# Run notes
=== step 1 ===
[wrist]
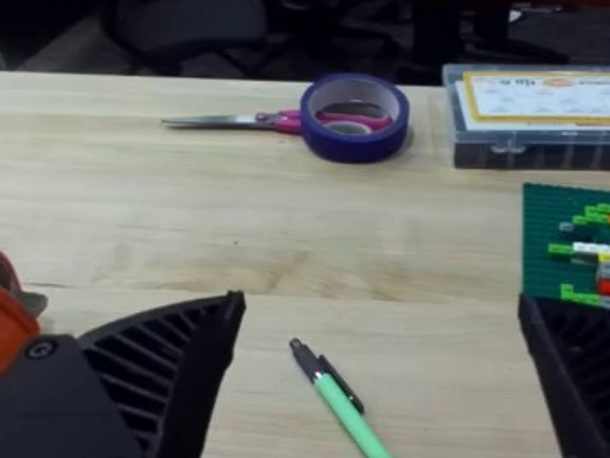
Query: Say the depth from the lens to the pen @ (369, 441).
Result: Estimated at 12.2 inches.
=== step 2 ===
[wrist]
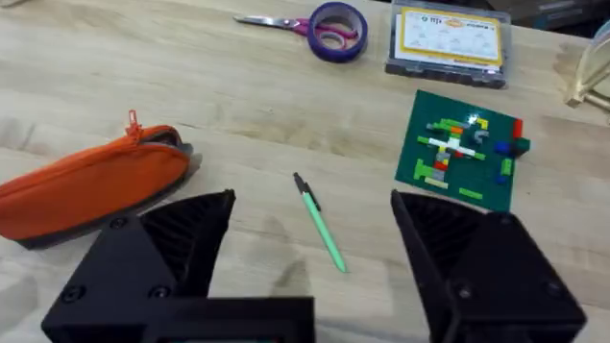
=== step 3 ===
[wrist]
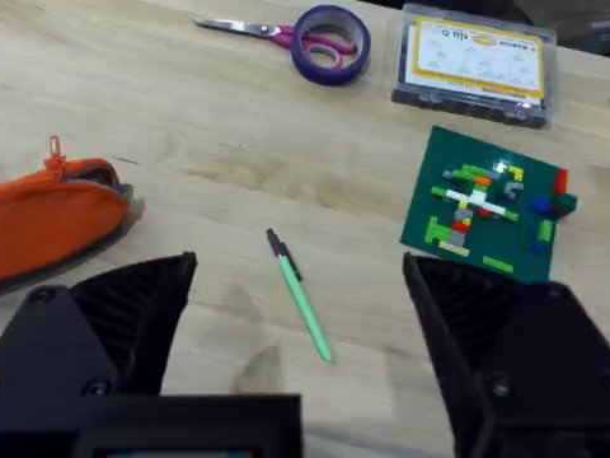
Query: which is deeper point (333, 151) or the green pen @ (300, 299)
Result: It would be point (333, 151).
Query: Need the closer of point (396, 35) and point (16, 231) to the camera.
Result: That would be point (16, 231).
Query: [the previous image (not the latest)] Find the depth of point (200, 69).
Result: 22.0 inches or so.
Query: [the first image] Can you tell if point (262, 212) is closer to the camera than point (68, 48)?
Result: yes
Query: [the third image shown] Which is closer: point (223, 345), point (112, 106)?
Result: Point (223, 345).
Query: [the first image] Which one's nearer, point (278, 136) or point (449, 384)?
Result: Point (449, 384) sits closer.
